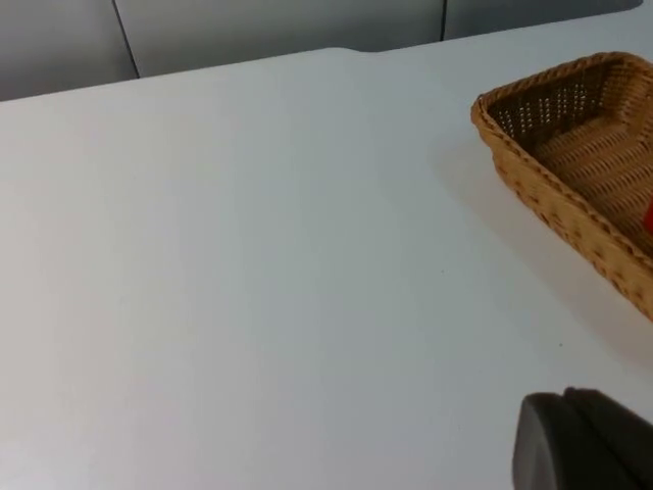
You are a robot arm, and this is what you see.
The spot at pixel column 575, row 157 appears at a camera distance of six hundred four millimetres.
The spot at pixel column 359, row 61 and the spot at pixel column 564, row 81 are two hundred fifty-nine millimetres apart.
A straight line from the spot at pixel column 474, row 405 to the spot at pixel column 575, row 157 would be two hundred eighty-eight millimetres long.
